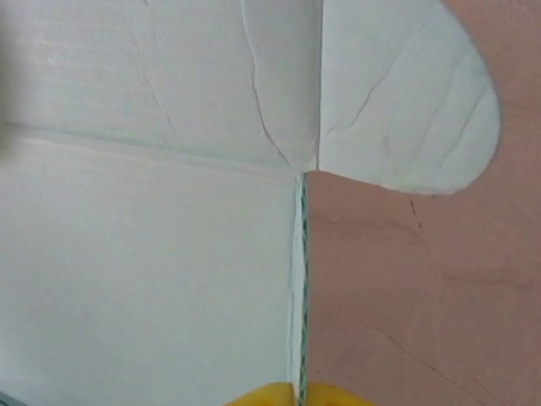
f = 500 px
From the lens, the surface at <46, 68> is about 11.6 centimetres away.
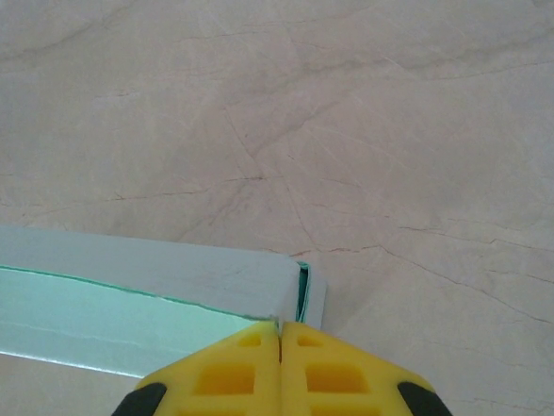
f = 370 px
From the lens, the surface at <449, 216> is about 20.9 centimetres away.
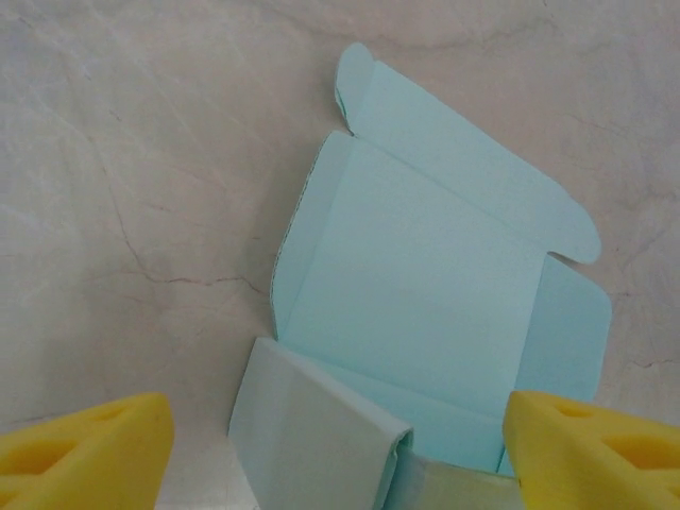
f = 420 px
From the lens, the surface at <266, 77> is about 17.9 centimetres away.
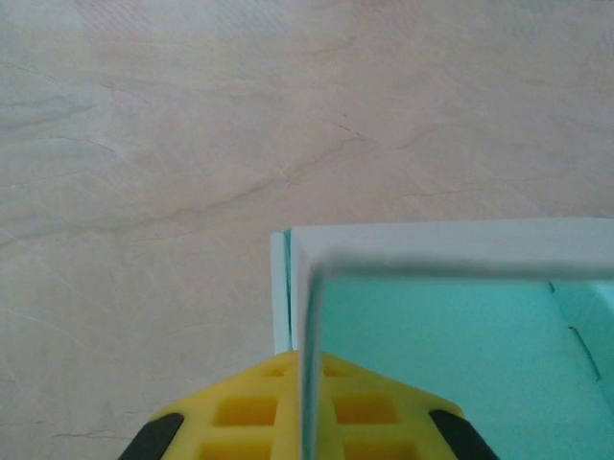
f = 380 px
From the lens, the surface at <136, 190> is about 23.2 centimetres away.
